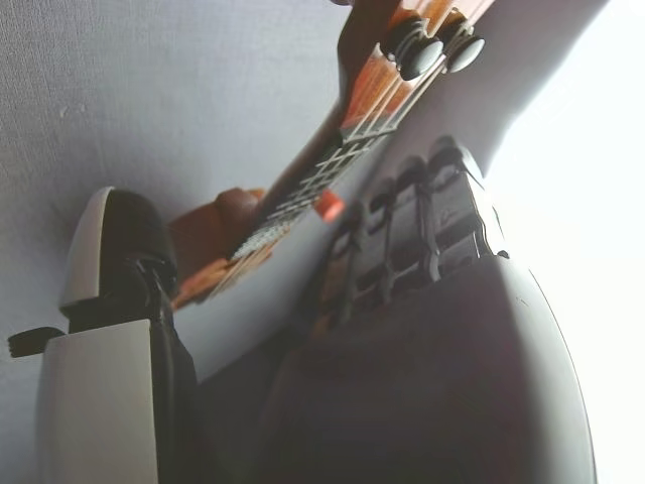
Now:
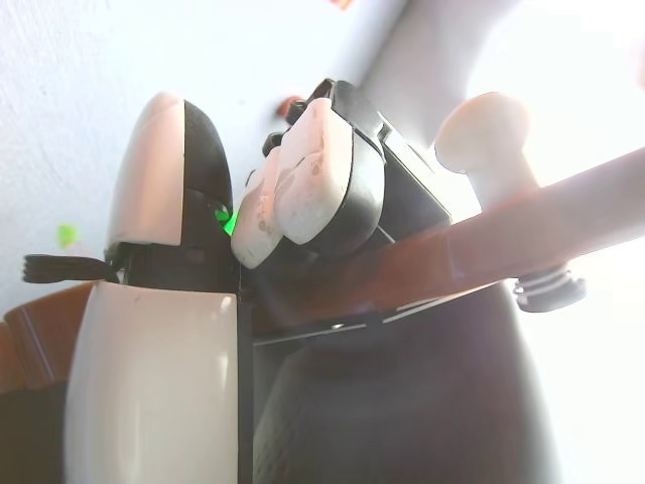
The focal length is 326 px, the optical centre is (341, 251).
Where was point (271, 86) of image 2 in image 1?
hidden
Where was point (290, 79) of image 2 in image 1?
hidden
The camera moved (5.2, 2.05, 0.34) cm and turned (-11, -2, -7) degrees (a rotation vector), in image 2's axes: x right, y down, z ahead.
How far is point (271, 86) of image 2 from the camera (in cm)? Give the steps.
Match in image 1: hidden, so can't triangulate
Depth ≈ 31.4 cm
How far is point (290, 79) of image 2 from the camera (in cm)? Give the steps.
Match in image 1: hidden, so can't triangulate
Depth ≈ 32.1 cm
